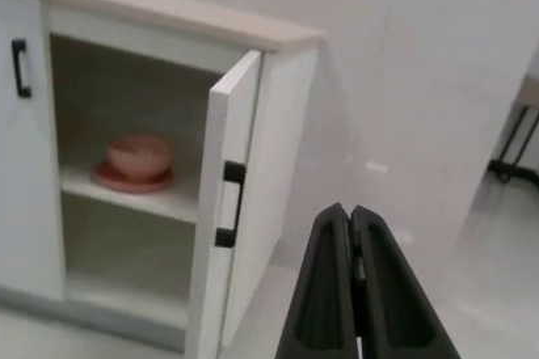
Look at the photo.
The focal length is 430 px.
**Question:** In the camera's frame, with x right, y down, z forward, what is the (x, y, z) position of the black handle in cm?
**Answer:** (-54.9, -34.7, 77.3)

